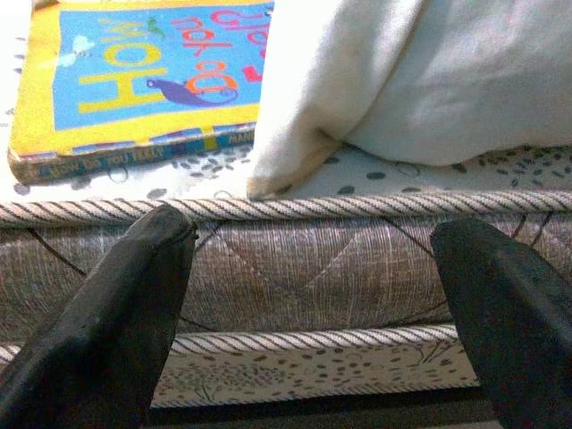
Input: For this image, determine the depth of the point at (291, 296). Answer in a sentence.
Output: Relative to the camera, the point at (291, 296) sits at a depth of 16 cm.
Input: which one closer to camera, the point at (295, 21) or the point at (142, 171)? Answer in a sentence.
Output: Checking the point at (295, 21) against the point at (142, 171), the one with less depth is the point at (295, 21).
Input: Need to know if the point at (172, 39) is further from the camera than the point at (267, 325).
Output: Yes
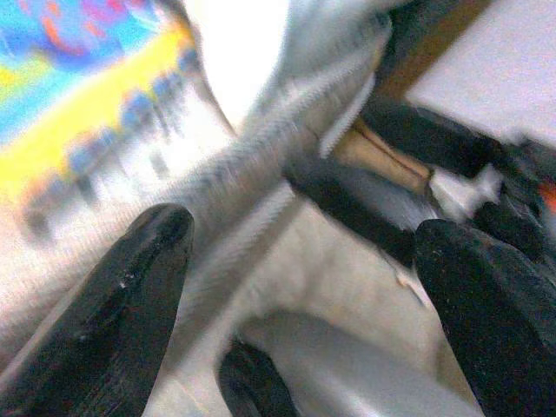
Input: For this image, determine the depth of the point at (177, 224). Answer in a sentence.
Output: Relative to the camera, the point at (177, 224) sits at a depth of 9 cm.
Input: which one closer to camera, the point at (114, 82) or the point at (327, 87)? Answer in a sentence.
Output: Checking the point at (114, 82) against the point at (327, 87), the one with less depth is the point at (114, 82).
Input: Need to know if the point at (314, 174) is further from the camera than the point at (160, 354).
Output: Yes
